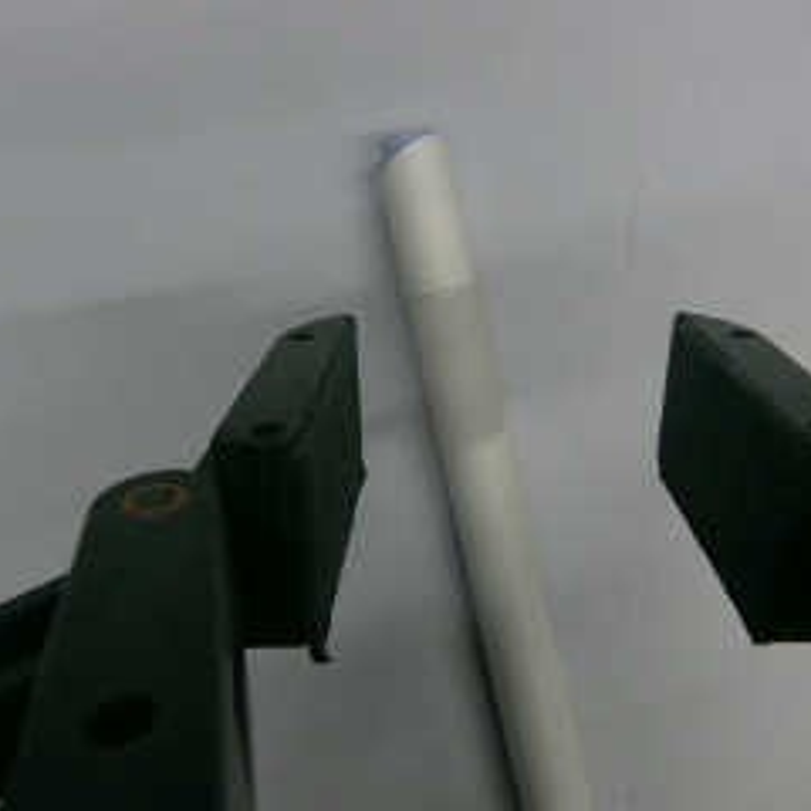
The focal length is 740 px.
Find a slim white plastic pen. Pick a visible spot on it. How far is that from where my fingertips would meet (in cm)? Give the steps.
Where the fingertips would meet: at (527, 418), depth ~ 11.2 cm
Slim white plastic pen: at (474, 457), depth ~ 13.1 cm
Ahead = object depth - fingertip depth = 13.1 - 11.2 = 1.9 cm
Right of the fingertips ~ -0.8 cm
Down from the fingertips ~ 0.7 cm
Distance = sqrt(ahead**2 + right**2 + down**2) = sqrt(1.9**2 + (-0.8)**2 + 0.7**2) = 2.2 cm
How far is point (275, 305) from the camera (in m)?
0.13
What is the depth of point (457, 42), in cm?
13.8
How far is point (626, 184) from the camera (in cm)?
14.5
